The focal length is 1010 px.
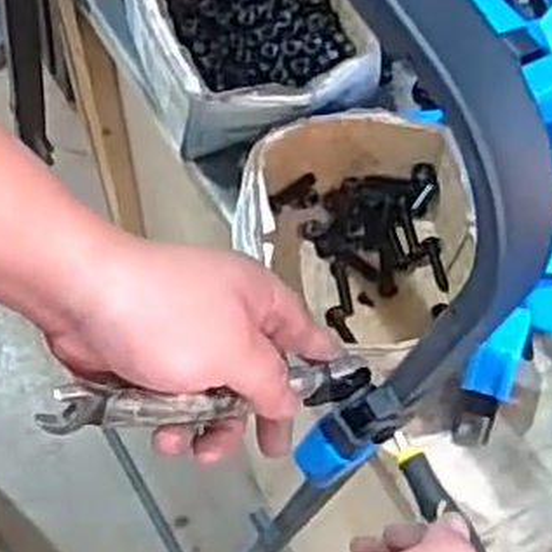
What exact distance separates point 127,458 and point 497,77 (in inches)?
41.99

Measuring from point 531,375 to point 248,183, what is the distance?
22.3 cm

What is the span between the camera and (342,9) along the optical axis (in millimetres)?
710

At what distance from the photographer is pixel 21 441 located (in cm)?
138.6

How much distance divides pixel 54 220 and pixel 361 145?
11.76 inches

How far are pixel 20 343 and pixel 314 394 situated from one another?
3.370ft

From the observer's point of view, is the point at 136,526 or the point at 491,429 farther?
the point at 136,526

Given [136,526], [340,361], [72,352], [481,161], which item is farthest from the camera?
[136,526]

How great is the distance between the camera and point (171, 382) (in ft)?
1.381

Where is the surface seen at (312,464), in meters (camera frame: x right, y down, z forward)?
(0.020, 0.103, 0.549)

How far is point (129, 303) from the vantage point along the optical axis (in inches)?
15.92

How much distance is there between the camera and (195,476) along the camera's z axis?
1369 mm

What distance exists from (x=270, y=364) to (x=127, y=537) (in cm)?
98.0

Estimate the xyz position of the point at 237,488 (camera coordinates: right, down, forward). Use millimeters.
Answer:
(-52, 291, 1361)

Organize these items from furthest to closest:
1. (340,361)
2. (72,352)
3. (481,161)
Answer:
1. (340,361)
2. (72,352)
3. (481,161)

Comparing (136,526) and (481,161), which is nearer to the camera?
(481,161)

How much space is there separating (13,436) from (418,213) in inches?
34.75

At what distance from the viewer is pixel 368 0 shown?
0.382m

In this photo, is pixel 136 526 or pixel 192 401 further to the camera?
pixel 136 526

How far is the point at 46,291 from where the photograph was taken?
1.338 ft

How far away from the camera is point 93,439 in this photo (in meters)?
1.385

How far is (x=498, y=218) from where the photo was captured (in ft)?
1.300

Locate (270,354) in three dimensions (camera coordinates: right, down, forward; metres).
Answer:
(-0.002, 0.034, 0.441)
